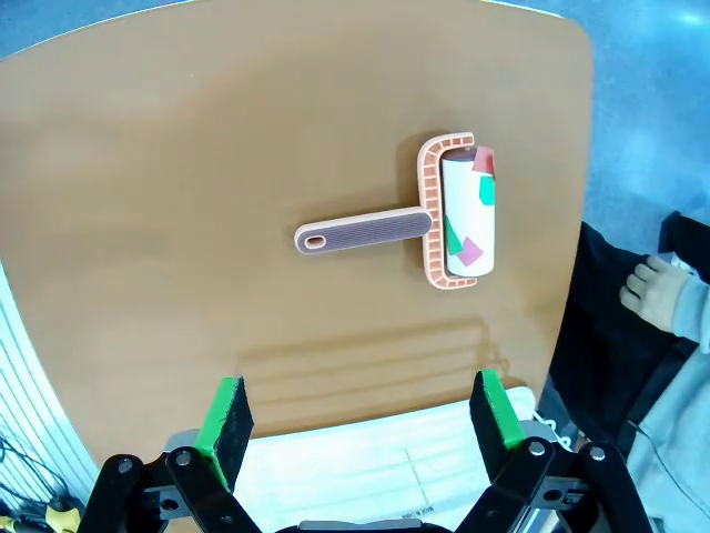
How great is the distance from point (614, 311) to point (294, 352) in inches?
20.61

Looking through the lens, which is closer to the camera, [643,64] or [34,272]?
[34,272]

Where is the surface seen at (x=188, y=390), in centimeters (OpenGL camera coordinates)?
(-17.0, -12.0, -37.5)

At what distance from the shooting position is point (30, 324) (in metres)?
0.31

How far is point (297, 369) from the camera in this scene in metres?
0.39

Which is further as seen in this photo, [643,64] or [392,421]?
[643,64]

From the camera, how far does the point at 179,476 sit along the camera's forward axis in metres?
0.09

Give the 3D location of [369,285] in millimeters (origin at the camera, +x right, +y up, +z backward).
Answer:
(14, -12, -367)

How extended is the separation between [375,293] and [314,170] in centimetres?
12.7

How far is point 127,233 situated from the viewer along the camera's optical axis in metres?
0.30

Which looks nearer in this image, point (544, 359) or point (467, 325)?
point (467, 325)

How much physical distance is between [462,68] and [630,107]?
53.30 inches

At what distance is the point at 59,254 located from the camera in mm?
293

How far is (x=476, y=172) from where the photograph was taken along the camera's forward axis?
0.997ft

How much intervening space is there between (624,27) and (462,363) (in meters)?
1.45

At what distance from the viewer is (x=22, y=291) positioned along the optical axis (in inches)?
11.65

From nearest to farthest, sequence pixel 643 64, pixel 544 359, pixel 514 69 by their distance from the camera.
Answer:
pixel 514 69, pixel 544 359, pixel 643 64

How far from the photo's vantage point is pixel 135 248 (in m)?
0.31

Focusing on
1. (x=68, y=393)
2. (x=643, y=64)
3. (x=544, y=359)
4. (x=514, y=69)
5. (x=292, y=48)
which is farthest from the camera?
(x=643, y=64)

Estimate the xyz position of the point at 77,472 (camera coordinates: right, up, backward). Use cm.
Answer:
(-43.3, -31.1, -46.5)

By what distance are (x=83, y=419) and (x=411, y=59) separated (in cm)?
49.6

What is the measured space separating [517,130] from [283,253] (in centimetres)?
24.0

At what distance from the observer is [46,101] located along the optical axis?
0.24 m
